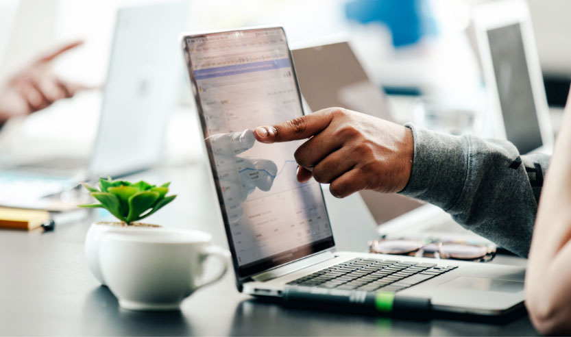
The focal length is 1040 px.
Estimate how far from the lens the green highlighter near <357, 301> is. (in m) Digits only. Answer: 0.810
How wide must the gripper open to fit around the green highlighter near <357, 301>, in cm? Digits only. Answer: 1.5
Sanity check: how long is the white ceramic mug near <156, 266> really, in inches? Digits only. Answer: 3.8
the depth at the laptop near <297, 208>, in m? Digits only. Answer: 0.931
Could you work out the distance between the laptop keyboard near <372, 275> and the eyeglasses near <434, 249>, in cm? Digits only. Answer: 14.5
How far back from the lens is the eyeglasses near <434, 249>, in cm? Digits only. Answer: 100.7
